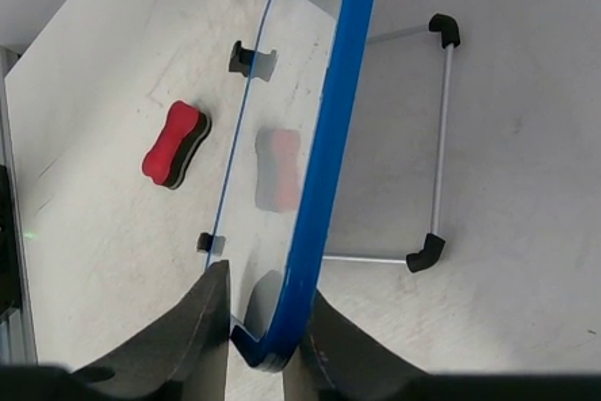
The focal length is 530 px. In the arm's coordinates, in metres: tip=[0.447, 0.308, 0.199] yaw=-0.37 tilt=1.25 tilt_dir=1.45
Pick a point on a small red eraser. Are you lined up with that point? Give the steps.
Small red eraser: pixel (164, 165)
Where the gripper would land if lowered straight down: (458, 322)
Gap right in the picture ≈ -0.224 m
Gap up in the picture ≈ 0.141 m
Picture right, in the arm's axes = (cos(yaw), sin(yaw)) = (cos(-0.37), sin(-0.37)) = (0.932, -0.362)
Picture up, in the arm's axes = (-sin(yaw), cos(yaw)) = (0.362, 0.932)
Move = gap right * picture right + gap up * picture up = -0.224 * (0.932, -0.362) + 0.141 * (0.362, 0.932) = (-0.158, 0.212) m
Target = tip + move = (0.447, 0.308) + (-0.158, 0.212) = (0.289, 0.520) m
Distance to move = sqrt((-0.158)^2 + 0.212^2) = 0.264 m
Lined up (within 0.02 m)? 0.264 >= 0.02, so no
